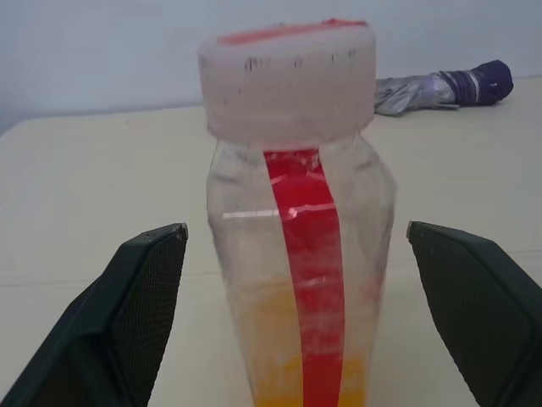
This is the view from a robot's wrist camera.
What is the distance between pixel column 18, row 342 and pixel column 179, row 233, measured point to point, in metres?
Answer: around 0.190 m
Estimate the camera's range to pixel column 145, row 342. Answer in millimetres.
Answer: around 68 mm
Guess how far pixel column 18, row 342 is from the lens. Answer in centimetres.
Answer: around 20.8 cm
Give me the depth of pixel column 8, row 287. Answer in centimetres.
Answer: around 24.9 cm
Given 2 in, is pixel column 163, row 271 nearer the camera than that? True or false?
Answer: false
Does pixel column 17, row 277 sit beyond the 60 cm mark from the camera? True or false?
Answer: false
